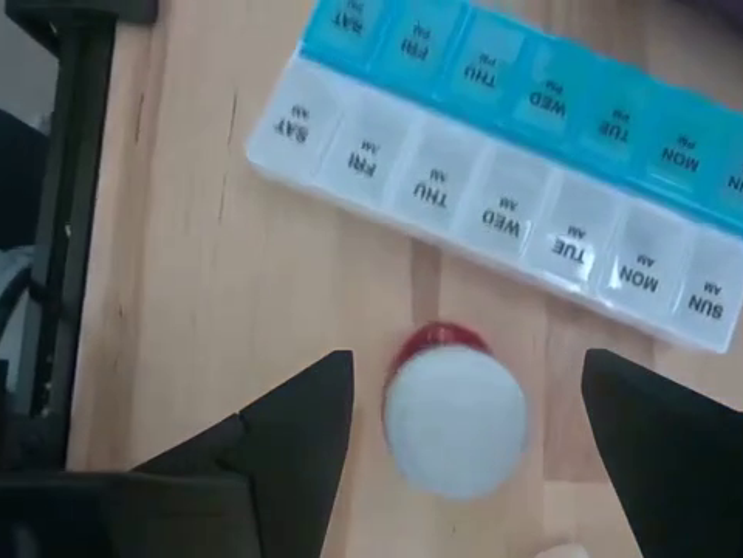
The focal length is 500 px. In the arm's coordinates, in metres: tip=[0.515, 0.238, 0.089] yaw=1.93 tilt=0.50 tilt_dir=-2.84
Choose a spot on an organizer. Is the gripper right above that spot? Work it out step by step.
Organizer: pixel (458, 124)
Where the gripper would land: (470, 367)
Offset right in the image ≈ 0.004 m
Offset up in the image ≈ 0.085 m
Image right, in the arm's axes = (cos(yaw), sin(yaw)) = (cos(1.93), sin(1.93)) = (-0.352, 0.936)
Image up, in the arm's axes = (-sin(yaw), cos(yaw)) = (-0.936, -0.352)
Move = offset right · image right + offset up · image up = 0.004 · (-0.352, 0.936) + 0.085 · (-0.936, -0.352) = (-0.081, -0.026) m
Target = tip + move = (0.515, 0.238) + (-0.081, -0.026) = (0.434, 0.212) m
Distance to move = √((-0.081)² + (-0.026)²) = 0.085 m
Lined up (within 0.02 m)? 0.085 ≥ 0.02, so no
